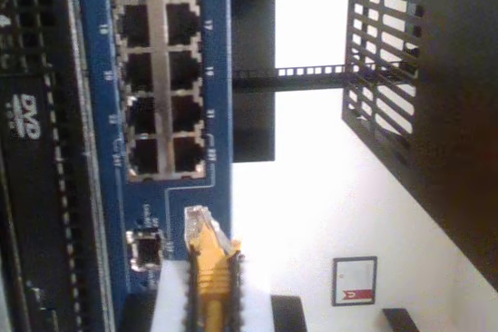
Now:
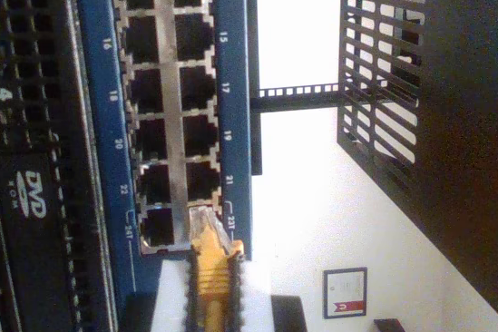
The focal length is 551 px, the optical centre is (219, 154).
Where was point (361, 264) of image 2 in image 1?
[371, 253]
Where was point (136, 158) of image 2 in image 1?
[124, 89]
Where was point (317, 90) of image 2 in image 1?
[327, 71]
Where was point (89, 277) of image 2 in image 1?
[79, 196]
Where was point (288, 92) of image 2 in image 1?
[299, 72]
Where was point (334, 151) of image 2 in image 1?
[347, 138]
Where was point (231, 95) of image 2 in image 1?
[214, 33]
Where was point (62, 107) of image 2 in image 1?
[55, 35]
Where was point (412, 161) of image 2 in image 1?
[410, 131]
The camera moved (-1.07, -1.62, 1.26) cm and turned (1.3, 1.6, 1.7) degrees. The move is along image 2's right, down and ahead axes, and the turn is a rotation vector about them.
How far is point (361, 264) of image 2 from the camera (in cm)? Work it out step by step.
In image 1: (371, 253)
Lens distortion: small
With the camera's turn undone = (371, 253) rotated by (-1.3, -1.6, -1.7) degrees = (358, 261)
Parallax in x = 358 - 361 = -3 px, too small to triangulate
Estimated depth ≈ 321.0 cm
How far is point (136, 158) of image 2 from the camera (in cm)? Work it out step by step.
In image 1: (124, 89)
Lens distortion: small
With the camera's turn undone = (124, 89) rotated by (-1.3, -1.6, -1.7) degrees = (107, 104)
Parallax in y = 104 - 158 = -54 px
Pixels from centre = 104 - 154 = -50 px
Depth = (focal length * move down - pixels from centre * move ahead) / parallax = (551 * (-1.62) - (-50) * 1.26) / (-54) = (-892.62 - (-63)) / (-54) = -829.62 / (-54) = 15.4 cm
